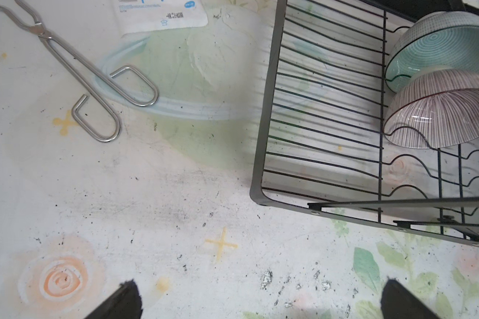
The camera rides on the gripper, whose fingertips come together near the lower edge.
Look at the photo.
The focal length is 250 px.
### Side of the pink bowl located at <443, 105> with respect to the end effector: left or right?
Right.

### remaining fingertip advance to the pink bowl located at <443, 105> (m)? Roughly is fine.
About 0.23 meters.

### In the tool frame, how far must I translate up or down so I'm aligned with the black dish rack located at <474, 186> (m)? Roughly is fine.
0.10 meters down.

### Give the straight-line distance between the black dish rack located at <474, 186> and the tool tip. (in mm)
About 379 millimeters.

